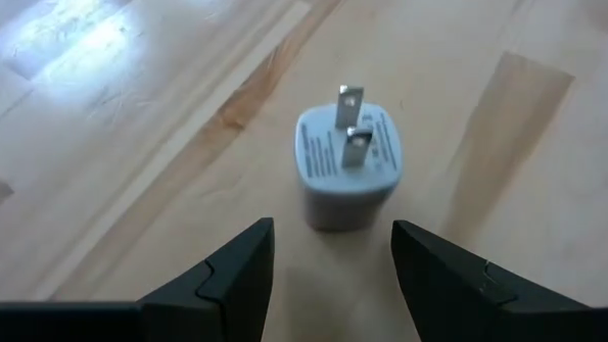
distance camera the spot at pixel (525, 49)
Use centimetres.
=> 16.3 cm
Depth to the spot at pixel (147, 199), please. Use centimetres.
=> 12.3 cm
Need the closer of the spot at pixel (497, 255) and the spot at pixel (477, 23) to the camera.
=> The spot at pixel (497, 255)
